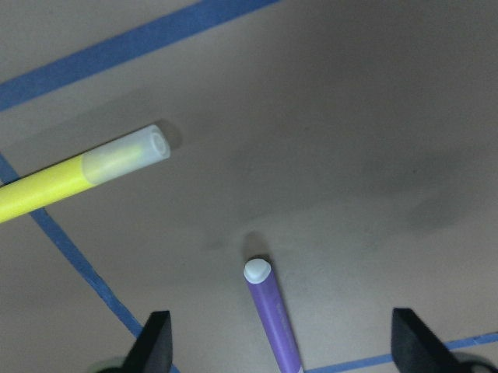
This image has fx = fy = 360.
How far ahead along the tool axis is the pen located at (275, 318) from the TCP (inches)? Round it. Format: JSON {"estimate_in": 2}
